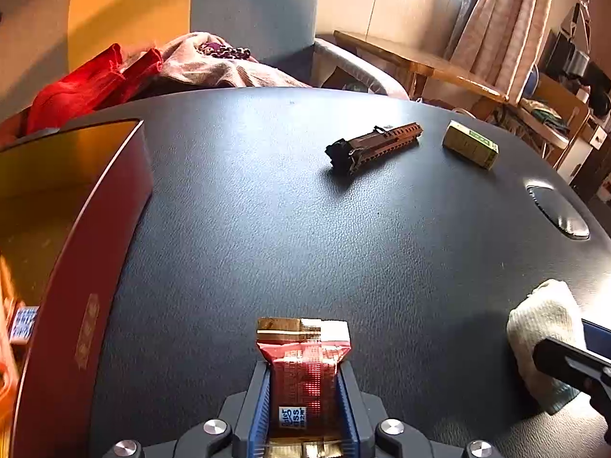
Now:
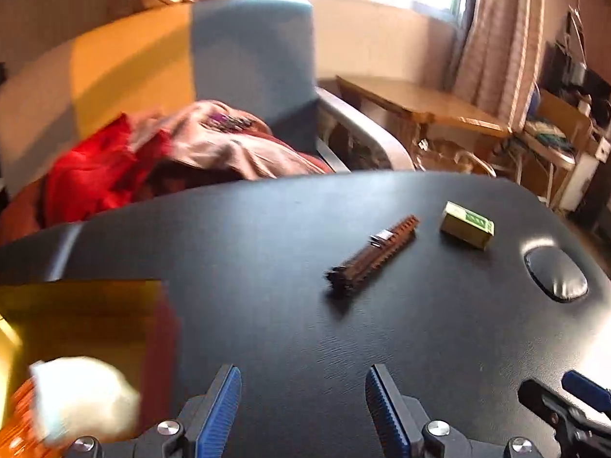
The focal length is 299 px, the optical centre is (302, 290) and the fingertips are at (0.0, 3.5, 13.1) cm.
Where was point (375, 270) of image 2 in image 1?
[379, 158]
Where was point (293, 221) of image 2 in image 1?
[289, 116]
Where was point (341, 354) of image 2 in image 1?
[340, 225]
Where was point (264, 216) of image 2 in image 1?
[258, 110]
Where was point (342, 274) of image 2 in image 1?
[349, 144]
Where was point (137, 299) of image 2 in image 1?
[108, 153]
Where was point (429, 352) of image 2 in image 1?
[438, 240]
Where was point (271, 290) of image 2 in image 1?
[261, 169]
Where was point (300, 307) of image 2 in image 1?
[293, 182]
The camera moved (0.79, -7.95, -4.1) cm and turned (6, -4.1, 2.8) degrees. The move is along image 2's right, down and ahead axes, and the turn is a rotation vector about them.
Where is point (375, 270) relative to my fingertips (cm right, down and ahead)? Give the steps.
Match in image 1: (379, 158)
Lens distortion: too large to triangulate
Depth ~ 31.2 cm
Right of the camera ~ 7.8 cm
Down from the camera ~ -2.1 cm
Offset = (right, down, depth) - fingertips = (7.8, -2.1, 31.2) - (0.0, 3.5, 13.1) = (7.8, -5.6, 18.1) cm
Would the fingertips close on that exact spot? no
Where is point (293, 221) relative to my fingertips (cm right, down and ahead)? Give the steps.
Match in image 1: (289, 116)
Lens distortion: too large to triangulate
Depth ~ 35.7 cm
Right of the camera = (x - centre x) * depth / focal length = (293 - 302) * 35.7 / 299 = -1.1 cm
Down from the camera = (y - centre y) * depth / focal length = (221 - 290) * 35.7 / 299 = -8.2 cm
Offset = (right, down, depth) - fingertips = (-1.1, -8.2, 35.7) - (0.0, 3.5, 13.1) = (-1.1, -11.7, 22.6) cm
Would the fingertips close on that exact spot? no
